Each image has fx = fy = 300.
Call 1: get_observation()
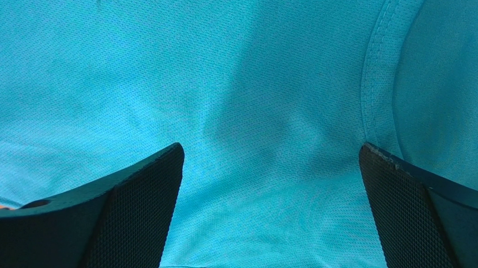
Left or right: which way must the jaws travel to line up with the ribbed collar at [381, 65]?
Pretty sure it's right.

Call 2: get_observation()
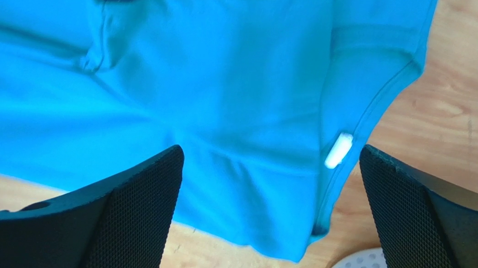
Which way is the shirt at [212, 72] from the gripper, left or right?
Left, no doubt.

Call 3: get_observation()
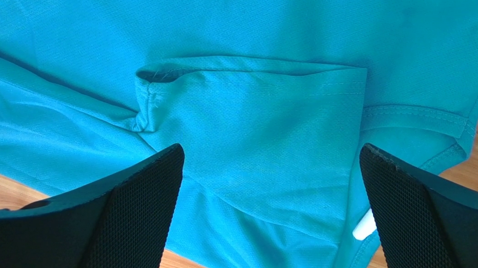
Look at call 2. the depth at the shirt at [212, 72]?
It's 0.203 metres away.

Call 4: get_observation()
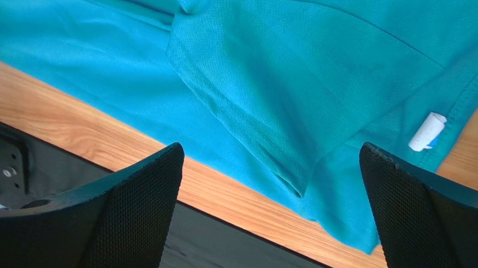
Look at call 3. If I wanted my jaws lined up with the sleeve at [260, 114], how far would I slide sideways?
Close to 0.009 metres to the left.

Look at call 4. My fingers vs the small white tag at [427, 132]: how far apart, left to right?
0.103 metres to the right, approximately.

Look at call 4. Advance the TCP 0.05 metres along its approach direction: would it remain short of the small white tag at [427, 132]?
no

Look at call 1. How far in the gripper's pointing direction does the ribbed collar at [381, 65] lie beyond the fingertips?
0.017 metres.

